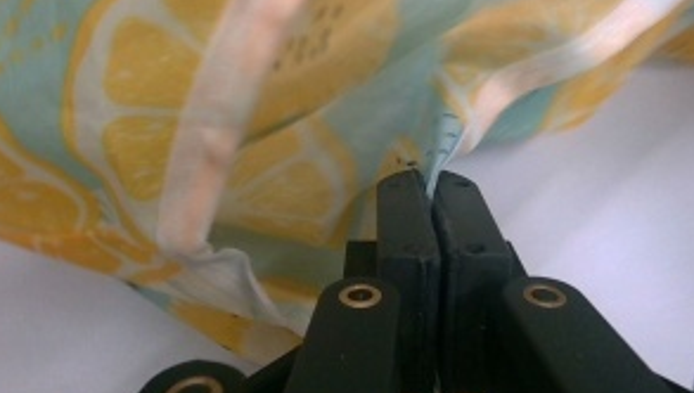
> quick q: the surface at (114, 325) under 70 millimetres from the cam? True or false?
False.
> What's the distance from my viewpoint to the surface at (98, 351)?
11.7 centimetres.
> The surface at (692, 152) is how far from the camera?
14.9 centimetres.
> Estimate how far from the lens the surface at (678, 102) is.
15.7 centimetres.
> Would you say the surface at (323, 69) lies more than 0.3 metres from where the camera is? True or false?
False.
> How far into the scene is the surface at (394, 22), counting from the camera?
13.6 centimetres.
